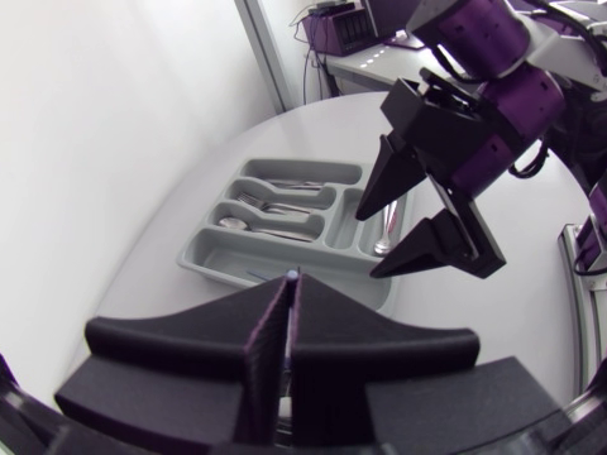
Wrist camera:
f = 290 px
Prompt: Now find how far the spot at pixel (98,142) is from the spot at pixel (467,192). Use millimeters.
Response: About 693 mm apart.

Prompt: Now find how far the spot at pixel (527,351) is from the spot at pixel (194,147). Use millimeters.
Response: About 930 mm apart.

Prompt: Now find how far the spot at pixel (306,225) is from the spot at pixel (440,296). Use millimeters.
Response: About 245 mm apart.

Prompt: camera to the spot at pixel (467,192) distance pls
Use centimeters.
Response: Around 17.0 cm.

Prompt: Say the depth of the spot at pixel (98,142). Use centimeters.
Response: Around 51.1 cm.

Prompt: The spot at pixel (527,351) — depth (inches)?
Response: Roughly 10.2 in.

